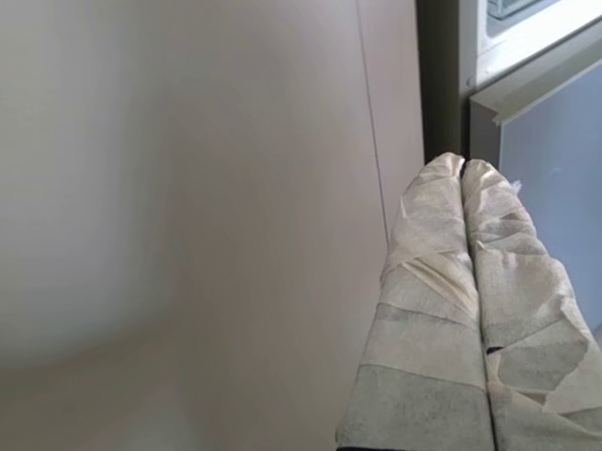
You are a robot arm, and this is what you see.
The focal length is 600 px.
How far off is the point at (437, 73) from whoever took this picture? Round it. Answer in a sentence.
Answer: From where the picture was taken, the point at (437, 73) is about 63 cm away.
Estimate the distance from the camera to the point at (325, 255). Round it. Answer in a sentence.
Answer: The distance between the camera and the point at (325, 255) comes out to 69 cm.
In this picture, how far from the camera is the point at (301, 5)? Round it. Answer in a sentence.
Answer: The point at (301, 5) lies at roughly 49 cm from the camera.
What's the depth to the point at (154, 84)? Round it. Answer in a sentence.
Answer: The z-distance from the camera to the point at (154, 84) is 46 cm.
